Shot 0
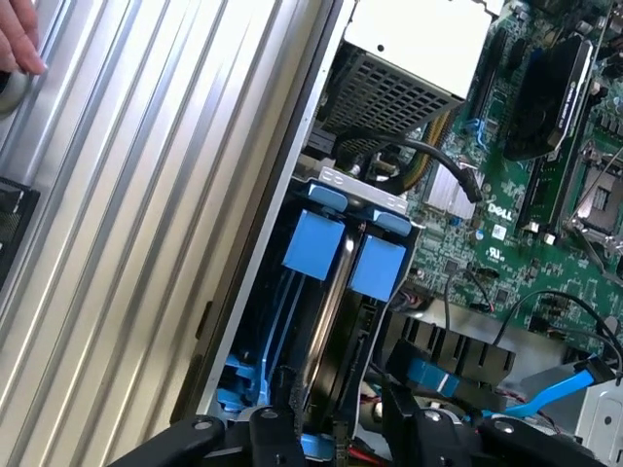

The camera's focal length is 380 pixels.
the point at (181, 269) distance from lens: 31 cm
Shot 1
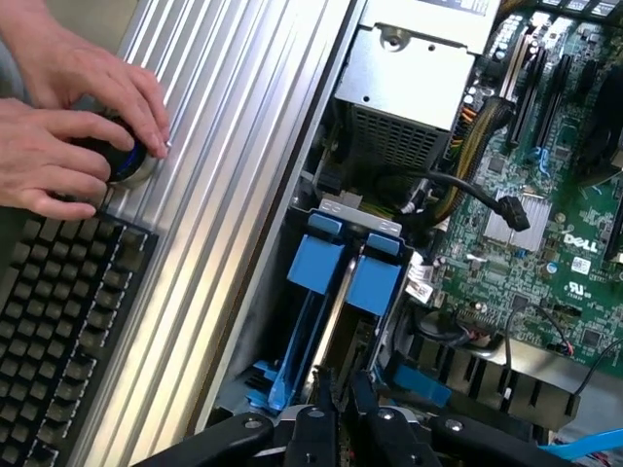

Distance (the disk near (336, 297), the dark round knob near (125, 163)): 27 cm
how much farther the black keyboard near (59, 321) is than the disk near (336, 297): 14 cm
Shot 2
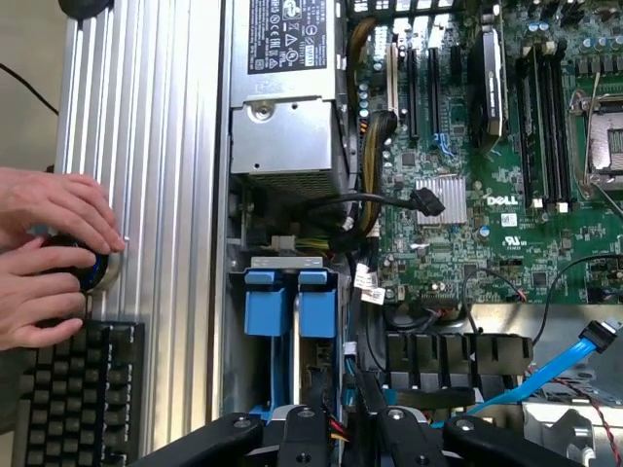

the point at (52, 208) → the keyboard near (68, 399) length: 19 cm
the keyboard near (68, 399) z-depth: 38 cm
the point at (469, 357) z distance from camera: 27 cm
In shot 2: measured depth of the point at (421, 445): 9 cm
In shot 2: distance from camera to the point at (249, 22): 25 cm
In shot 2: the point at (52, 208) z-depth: 36 cm
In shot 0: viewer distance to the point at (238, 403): 19 cm
